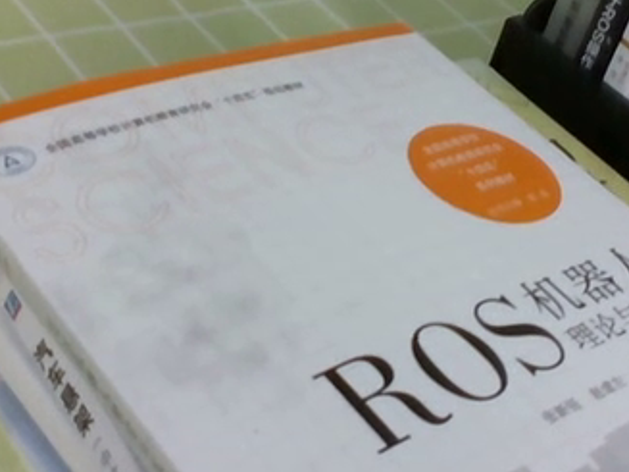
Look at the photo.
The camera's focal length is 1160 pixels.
- How far away from the viewer does the point at <376, 54> sit? Roughly is fine.
- The camera sees the point at <376, 54> at a depth of 393 mm.
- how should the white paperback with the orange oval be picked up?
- grip it firmly by the spine
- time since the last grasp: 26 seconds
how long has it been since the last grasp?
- it's been 26 seconds since the last grasp.
- Quick check: how far is the point at <41, 43> from the point at <564, 261>? Roughly is fine.
- The direct distance between the point at <41, 43> and the point at <564, 261> works out to 267 mm.
- Give the 3D distance separating the point at <418, 26> and the book seen at <399, 359>. Roughly is fine.
- Between the point at <418, 26> and the book seen at <399, 359>, the distance is 342 mm.
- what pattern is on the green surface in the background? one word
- grid
- How far does the camera sit from the point at <401, 338>? Roughly is fine.
- The picture puts the point at <401, 338> at a depth of 290 mm.
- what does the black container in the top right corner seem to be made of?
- probably plastic
